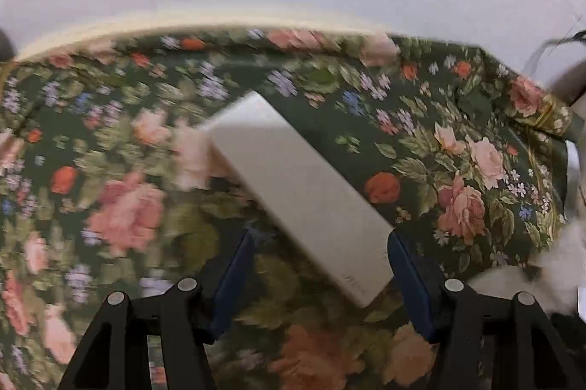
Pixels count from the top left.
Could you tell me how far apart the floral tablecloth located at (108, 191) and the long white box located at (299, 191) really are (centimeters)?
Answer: 14.0
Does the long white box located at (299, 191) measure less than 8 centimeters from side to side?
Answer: Yep.
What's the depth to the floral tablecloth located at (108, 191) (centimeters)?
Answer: 14.0
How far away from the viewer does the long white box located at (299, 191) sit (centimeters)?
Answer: 15.5
